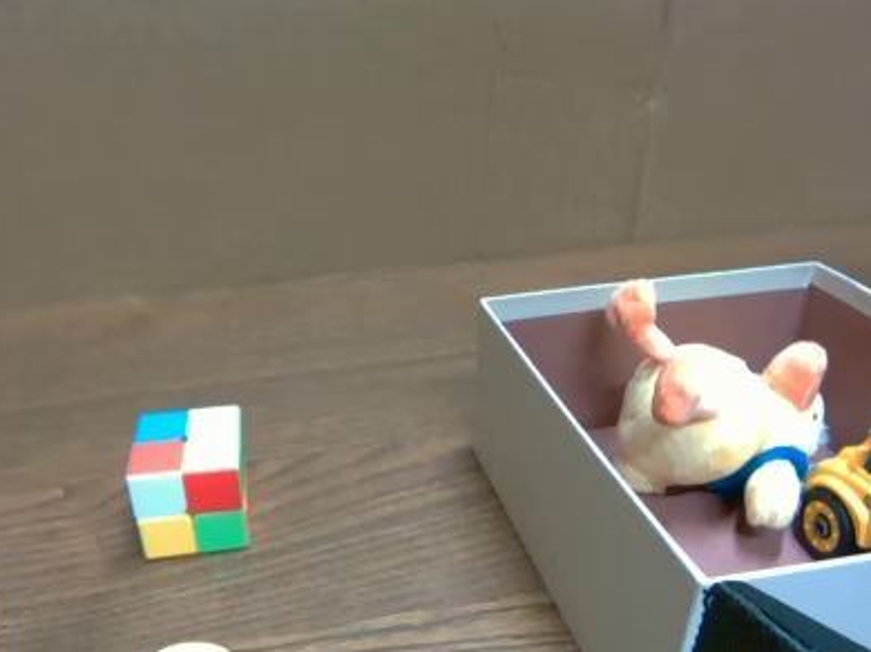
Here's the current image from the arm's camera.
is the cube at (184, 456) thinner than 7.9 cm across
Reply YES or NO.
YES
